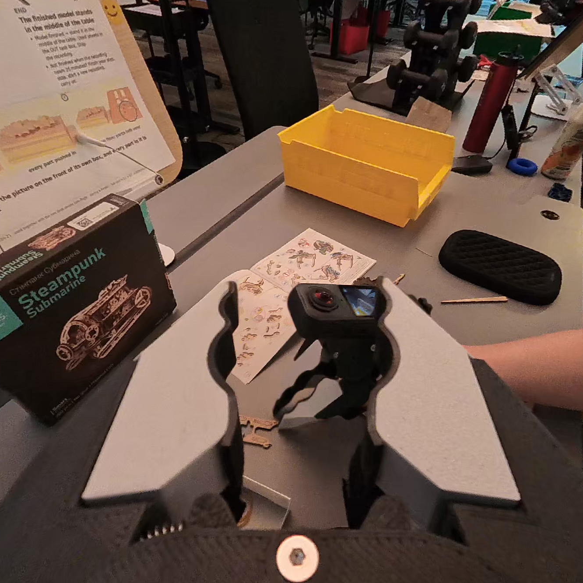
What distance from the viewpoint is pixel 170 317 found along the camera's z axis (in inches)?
19.22

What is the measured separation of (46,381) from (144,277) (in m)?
0.14

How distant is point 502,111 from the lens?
35.65 inches

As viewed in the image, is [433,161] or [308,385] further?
[433,161]

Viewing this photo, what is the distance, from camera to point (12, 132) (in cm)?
36.4

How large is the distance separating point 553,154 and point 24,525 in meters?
1.10

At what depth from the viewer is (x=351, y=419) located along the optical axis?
1.258ft

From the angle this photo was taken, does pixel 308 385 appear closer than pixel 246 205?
Yes

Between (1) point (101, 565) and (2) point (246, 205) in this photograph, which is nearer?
(1) point (101, 565)

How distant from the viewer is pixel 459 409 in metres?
0.07

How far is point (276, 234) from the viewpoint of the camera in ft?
2.07

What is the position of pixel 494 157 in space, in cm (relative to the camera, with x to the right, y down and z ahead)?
(55.1, -36.0, 94.8)

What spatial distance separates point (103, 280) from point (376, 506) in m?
0.38

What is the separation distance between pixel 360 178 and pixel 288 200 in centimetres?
15.2

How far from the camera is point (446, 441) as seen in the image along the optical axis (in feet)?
0.22

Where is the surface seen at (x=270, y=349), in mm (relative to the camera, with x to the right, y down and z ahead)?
(-25, 73, 443)

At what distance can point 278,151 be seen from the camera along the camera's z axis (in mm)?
878

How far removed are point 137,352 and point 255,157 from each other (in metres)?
0.56

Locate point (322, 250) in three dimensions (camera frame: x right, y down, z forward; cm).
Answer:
(5.5, -6.8, 59.8)

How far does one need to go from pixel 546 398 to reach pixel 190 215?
24.01 inches

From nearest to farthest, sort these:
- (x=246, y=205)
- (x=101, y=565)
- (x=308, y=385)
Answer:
(x=101, y=565) → (x=308, y=385) → (x=246, y=205)

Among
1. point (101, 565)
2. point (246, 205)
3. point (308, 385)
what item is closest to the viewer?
point (101, 565)

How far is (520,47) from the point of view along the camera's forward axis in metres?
1.59
